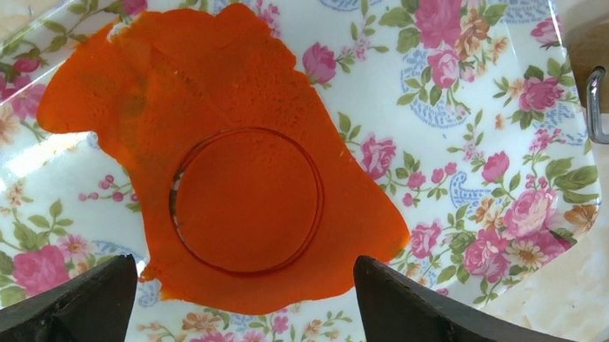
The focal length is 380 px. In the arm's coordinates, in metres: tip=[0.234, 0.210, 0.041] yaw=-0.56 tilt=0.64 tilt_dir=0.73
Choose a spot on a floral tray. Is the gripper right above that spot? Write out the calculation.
Floral tray: at (440, 74)
Spot straight below the gripper: (232, 243)
Error right in the image ≈ 0.096 m
Error up in the image ≈ 0.075 m
Image right, in the arm's axes = (cos(yaw), sin(yaw)) = (cos(-0.56), sin(-0.56)) = (0.847, -0.531)
Image up, in the arm's axes = (-sin(yaw), cos(yaw)) = (0.531, 0.847)
Move = error right × image right + error up × image up = 0.096 × (0.847, -0.531) + 0.075 × (0.531, 0.847) = (0.121, 0.013) m
Target = tip + move = (0.234, 0.210) + (0.121, 0.013) = (0.355, 0.223) m
Distance to move = √(0.121² + 0.013²) = 0.122 m
Lined up (within 0.02 m)? 0.122 ≥ 0.02, so no
